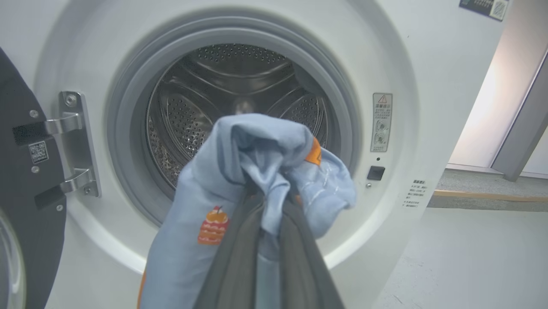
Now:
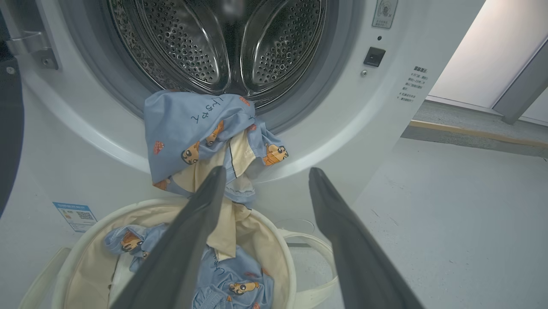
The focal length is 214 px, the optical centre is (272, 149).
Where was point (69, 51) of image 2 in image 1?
[112, 183]
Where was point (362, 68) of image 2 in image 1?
[367, 182]
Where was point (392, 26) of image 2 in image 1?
[387, 149]
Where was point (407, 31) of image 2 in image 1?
[401, 154]
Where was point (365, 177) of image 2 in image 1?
[383, 275]
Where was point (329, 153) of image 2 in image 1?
[345, 256]
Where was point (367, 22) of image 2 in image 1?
[366, 149]
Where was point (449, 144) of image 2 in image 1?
[458, 209]
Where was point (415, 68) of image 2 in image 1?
[414, 181]
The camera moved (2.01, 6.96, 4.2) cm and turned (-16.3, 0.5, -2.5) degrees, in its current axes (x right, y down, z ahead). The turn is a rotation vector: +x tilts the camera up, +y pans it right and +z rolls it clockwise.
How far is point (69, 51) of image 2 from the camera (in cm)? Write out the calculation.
Match in image 1: (112, 183)
Lens distortion: too large to triangulate
Depth: about 23.8 cm
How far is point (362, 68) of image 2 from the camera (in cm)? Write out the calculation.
Match in image 1: (367, 182)
Lens distortion: small
With the camera's turn undone = (367, 182) rotated by (16.3, -0.5, 2.5) degrees = (364, 125)
Parallax in y = 125 - 68 = 57 px
Pixels from centre = 125 - 149 = -24 px
Depth = (focal length * move down - pixels from centre * move ahead) / parallax = (214 * 6.96 - (-24) * 4.2) / 57 = (1489.44 - (-100.8)) / 57 = 1590.24 / 57 = 27.9 cm
